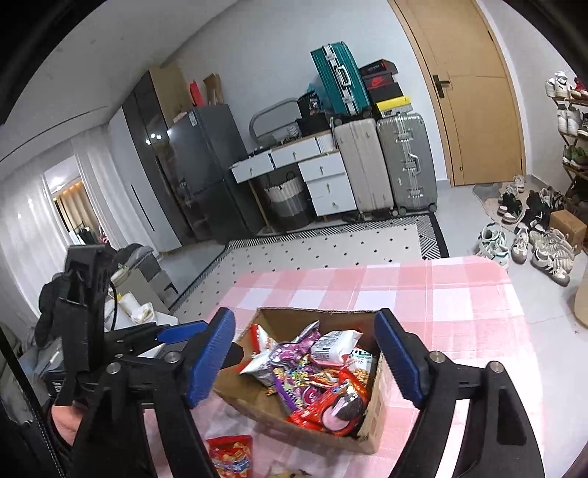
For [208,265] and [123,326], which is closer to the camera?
[123,326]

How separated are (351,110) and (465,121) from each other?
3.747ft

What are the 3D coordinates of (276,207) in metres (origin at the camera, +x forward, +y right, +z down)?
(2.034, -0.258, -0.432)

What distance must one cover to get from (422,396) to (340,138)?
1.70m

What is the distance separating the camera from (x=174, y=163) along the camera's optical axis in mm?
2190

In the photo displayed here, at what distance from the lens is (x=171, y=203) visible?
101.14 inches

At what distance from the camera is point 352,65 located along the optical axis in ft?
3.86

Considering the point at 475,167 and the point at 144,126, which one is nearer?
the point at 475,167

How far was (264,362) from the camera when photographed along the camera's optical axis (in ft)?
0.87

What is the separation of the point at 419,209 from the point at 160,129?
9.234 ft

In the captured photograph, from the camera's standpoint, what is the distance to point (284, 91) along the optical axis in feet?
5.83

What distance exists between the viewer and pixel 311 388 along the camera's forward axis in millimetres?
219

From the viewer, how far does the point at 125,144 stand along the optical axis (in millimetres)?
2156

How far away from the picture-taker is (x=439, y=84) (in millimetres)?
1295

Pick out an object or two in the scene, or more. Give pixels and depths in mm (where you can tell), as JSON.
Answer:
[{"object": "red triangular packet", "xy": [232, 456]}, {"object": "pink checked tablecloth", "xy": [459, 302], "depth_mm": 319}, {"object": "open cardboard box", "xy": [257, 405]}]

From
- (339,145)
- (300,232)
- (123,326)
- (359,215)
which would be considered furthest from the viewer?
(300,232)

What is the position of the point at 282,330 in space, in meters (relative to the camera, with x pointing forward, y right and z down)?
(0.333, -0.034, 0.117)

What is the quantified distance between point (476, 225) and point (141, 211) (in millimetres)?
4040
